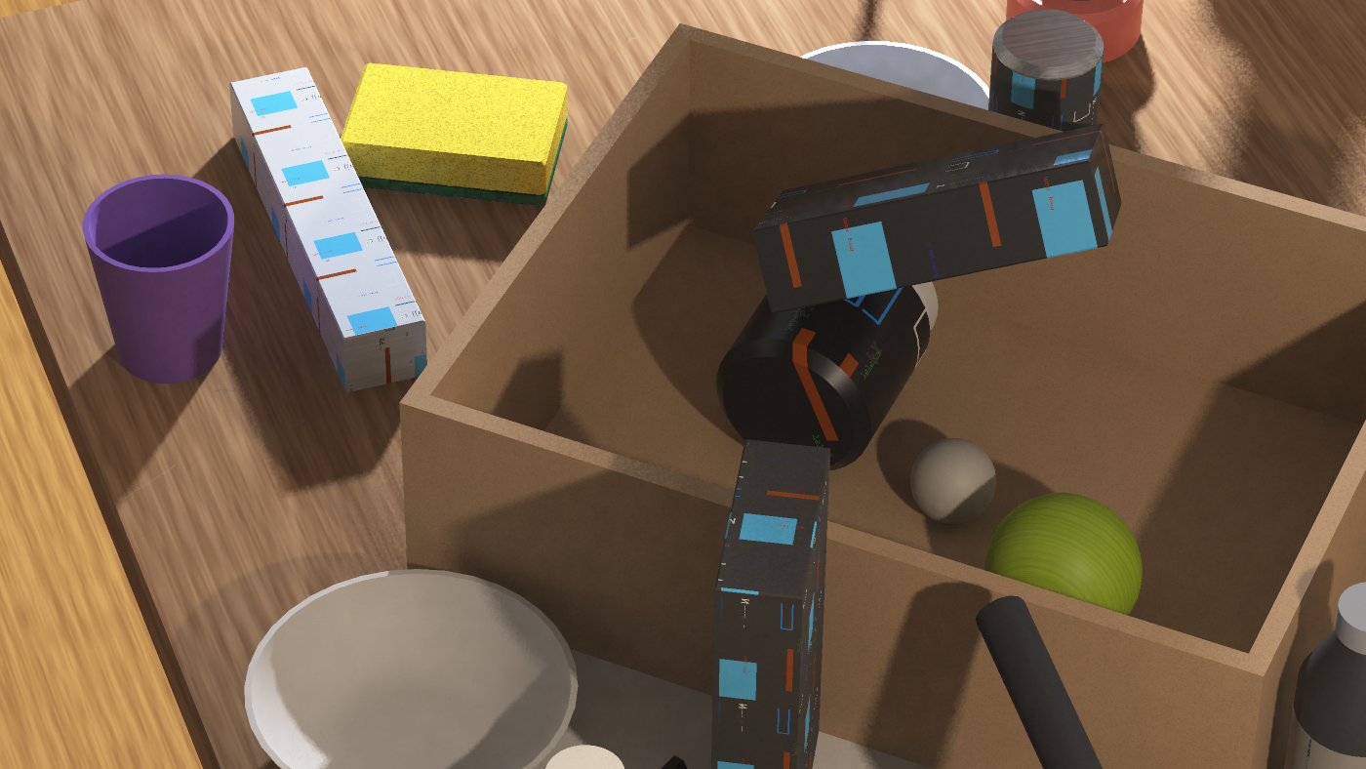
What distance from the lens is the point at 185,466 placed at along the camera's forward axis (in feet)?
6.958

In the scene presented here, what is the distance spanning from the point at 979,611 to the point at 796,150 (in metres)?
0.358

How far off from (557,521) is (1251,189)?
1.212ft

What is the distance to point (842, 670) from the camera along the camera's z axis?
6.448ft

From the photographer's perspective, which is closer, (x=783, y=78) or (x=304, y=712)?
(x=304, y=712)

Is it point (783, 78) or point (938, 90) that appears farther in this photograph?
point (938, 90)

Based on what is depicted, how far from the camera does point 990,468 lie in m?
2.076

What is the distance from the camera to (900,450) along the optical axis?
2.129 m

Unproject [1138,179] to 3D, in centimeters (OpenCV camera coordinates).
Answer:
(21.3, -9.6, 210.7)

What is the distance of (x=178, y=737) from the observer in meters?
2.854

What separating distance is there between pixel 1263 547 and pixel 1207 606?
4.8 centimetres

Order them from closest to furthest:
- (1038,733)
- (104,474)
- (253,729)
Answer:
(1038,733) < (253,729) < (104,474)

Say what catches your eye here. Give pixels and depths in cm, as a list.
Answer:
- cup [163,272]: 210.3 cm
- sponge [456,133]: 226.3 cm

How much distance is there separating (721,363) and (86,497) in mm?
1015

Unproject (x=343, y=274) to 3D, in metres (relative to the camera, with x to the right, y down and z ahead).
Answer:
(-0.164, -0.053, 2.170)

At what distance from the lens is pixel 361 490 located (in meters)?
2.110

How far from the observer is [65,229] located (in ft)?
7.374

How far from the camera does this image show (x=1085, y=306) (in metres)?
2.171
